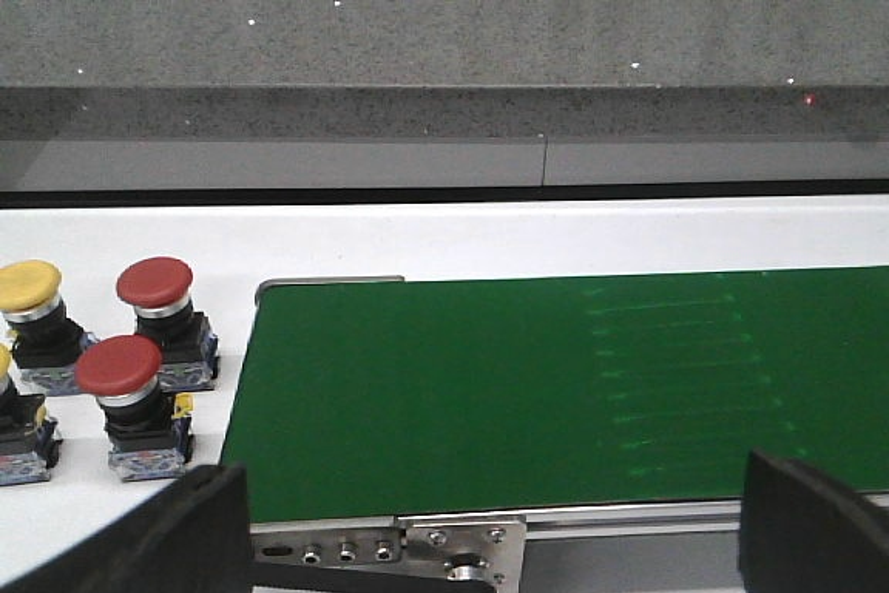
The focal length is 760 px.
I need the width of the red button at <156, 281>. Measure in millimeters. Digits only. 36
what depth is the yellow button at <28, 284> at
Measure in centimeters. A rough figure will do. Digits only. 40
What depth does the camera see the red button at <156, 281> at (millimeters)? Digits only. 398
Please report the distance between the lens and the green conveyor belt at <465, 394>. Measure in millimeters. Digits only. 354
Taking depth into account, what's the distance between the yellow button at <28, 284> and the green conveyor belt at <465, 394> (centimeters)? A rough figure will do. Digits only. 24
